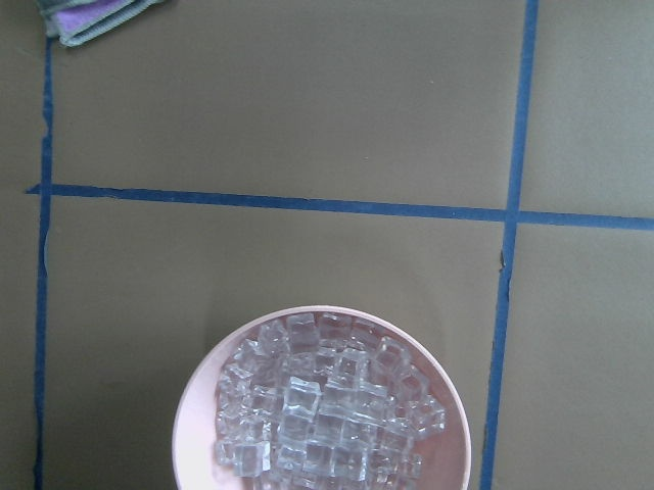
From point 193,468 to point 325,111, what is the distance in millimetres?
295

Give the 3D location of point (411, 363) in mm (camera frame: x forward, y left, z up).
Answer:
(359, -63, -92)

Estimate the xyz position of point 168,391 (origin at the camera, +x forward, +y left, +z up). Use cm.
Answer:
(42.2, 14.3, -13.3)

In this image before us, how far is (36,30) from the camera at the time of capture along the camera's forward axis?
409 millimetres

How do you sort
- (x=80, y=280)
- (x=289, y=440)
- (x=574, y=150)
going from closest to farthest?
1. (x=289, y=440)
2. (x=574, y=150)
3. (x=80, y=280)

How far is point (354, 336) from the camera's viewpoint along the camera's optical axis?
35.8 cm

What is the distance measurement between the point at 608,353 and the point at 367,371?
211 millimetres

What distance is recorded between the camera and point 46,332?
0.426 meters

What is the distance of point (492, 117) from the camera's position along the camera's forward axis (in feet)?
1.283

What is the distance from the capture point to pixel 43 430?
432 mm

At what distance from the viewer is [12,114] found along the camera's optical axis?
415 mm

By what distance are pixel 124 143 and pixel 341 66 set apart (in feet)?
0.652

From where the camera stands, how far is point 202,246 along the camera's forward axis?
1.353ft

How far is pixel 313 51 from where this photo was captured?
0.396 m

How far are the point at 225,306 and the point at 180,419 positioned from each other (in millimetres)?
113

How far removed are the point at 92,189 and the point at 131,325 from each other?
12.5 centimetres

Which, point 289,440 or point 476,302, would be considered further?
point 476,302

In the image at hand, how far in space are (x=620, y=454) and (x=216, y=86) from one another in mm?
469

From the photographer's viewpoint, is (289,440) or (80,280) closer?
(289,440)

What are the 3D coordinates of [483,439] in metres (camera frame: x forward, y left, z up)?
(0.409, -0.135, -0.170)

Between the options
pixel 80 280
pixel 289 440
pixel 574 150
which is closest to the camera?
pixel 289 440

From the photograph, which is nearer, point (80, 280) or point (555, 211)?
point (555, 211)

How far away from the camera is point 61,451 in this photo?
0.432m
